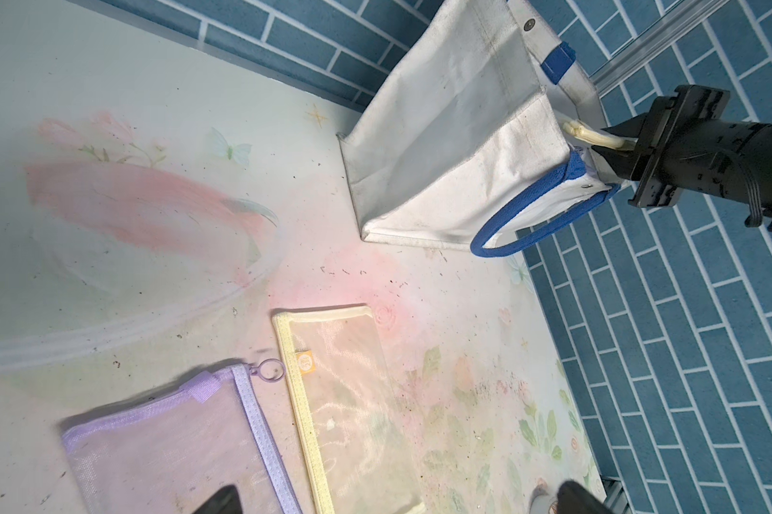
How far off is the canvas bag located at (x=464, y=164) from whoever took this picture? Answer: approximately 33.0 centimeters
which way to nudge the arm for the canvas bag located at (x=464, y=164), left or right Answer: right
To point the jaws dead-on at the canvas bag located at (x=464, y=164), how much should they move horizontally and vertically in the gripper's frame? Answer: 6.8 centimeters to the right; 6.0 centimeters up
